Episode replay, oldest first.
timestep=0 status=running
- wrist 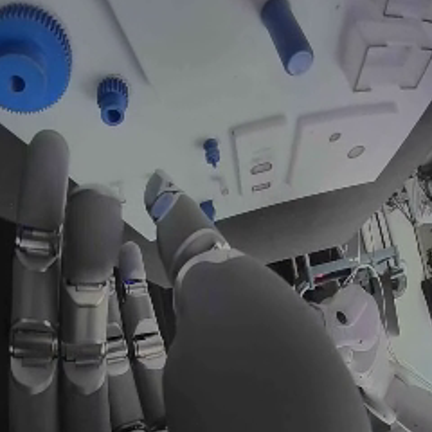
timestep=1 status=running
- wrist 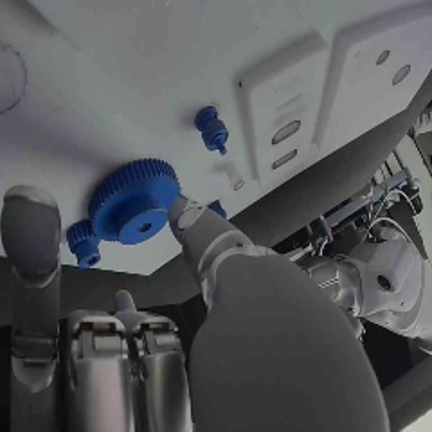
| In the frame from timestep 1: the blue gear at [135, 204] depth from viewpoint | 139 millimetres |
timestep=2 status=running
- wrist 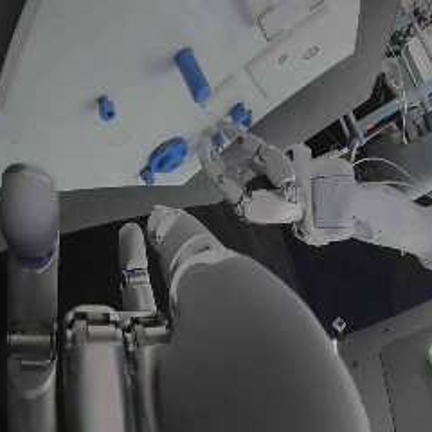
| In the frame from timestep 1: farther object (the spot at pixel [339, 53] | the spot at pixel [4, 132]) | the spot at pixel [339, 53] |
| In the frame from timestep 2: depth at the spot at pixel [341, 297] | 2551 millimetres |
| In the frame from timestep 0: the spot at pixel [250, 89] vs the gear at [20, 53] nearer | the gear at [20, 53] |
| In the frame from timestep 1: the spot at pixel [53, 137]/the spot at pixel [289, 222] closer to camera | the spot at pixel [53, 137] |
